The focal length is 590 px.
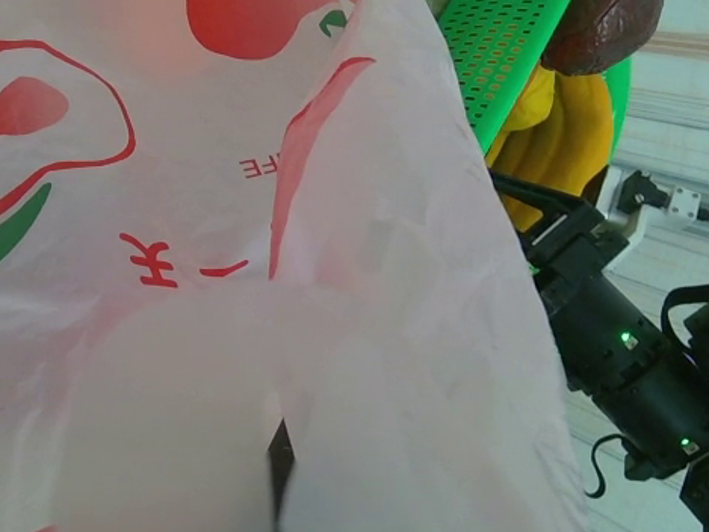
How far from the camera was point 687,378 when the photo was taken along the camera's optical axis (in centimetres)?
33.5

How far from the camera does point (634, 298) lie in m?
0.874

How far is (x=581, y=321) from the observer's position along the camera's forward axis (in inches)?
13.51

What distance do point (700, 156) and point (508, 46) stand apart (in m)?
0.584

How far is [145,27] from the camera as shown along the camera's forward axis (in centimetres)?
23.9

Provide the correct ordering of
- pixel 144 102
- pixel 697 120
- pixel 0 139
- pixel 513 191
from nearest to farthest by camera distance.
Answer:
pixel 0 139 → pixel 144 102 → pixel 513 191 → pixel 697 120

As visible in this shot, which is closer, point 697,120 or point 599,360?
point 599,360

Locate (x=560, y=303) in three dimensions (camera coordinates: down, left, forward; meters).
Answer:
(0.020, -0.112, 0.334)

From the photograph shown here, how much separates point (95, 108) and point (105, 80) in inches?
0.48

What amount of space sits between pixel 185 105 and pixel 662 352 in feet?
0.939

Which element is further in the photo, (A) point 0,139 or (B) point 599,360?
(B) point 599,360

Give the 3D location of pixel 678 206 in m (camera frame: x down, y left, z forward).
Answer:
(-0.038, -0.199, 0.378)

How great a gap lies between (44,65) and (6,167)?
42 mm

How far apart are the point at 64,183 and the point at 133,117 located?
4.4 centimetres

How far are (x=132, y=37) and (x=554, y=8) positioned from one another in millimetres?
241

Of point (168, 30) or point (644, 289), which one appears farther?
point (644, 289)

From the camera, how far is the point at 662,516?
764 millimetres

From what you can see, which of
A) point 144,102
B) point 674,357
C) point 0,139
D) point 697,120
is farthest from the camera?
point 697,120

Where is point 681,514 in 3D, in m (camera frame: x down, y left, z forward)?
(0.298, -0.391, 0.758)

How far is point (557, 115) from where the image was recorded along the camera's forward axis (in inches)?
19.78

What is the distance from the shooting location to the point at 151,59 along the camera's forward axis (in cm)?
24.5

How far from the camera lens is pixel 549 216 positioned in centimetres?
34.5

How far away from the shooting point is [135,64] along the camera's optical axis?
240 millimetres
